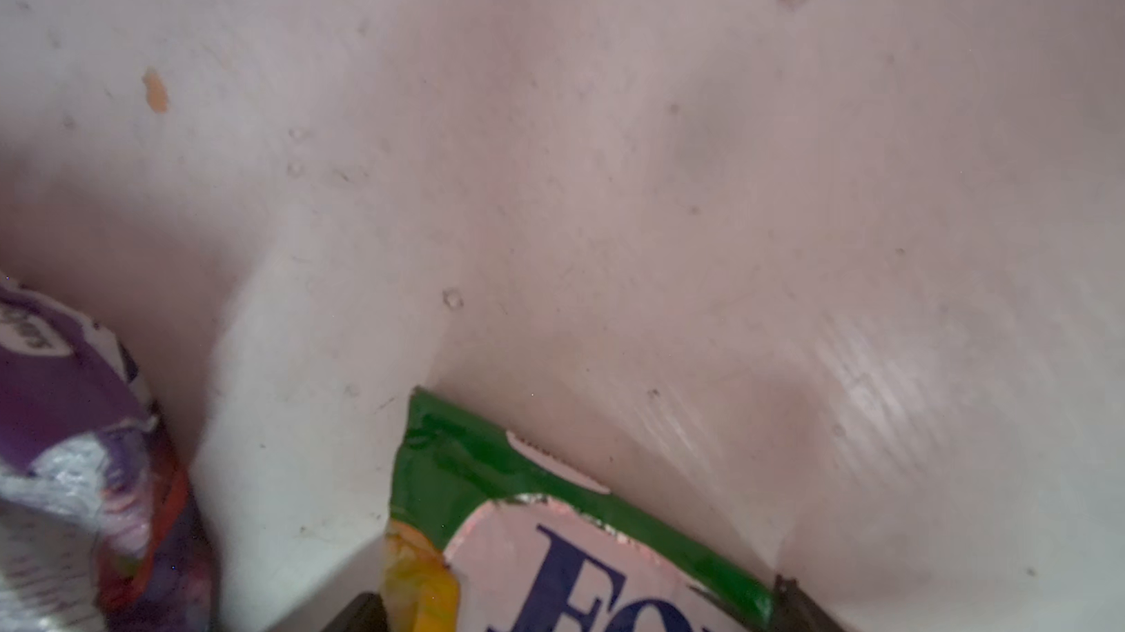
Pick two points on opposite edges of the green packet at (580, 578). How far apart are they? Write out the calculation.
Real size ~ 7.3 cm
Endpoints: (384, 578), (754, 578)
Size in the image = 754 - 384 = 370 px
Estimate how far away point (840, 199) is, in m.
0.08
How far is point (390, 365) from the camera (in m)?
0.10
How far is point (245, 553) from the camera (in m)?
0.13
